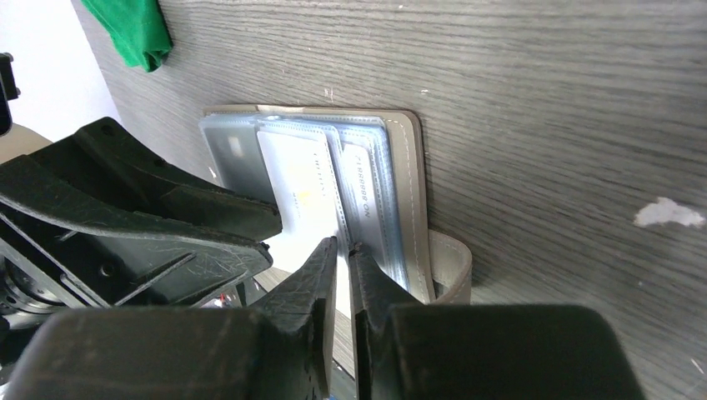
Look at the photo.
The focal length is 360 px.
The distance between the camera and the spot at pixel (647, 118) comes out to 2.7 inches.
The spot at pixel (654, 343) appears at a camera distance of 3.3 inches.
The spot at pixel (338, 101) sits 5.3 inches from the camera.
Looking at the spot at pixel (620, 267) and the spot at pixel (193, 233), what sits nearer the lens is the spot at pixel (620, 267).
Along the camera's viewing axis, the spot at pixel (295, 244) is 7.6 inches out.
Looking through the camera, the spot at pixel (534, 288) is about 4.0 inches away.
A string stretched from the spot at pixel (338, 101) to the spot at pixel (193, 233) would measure 3.5 inches.
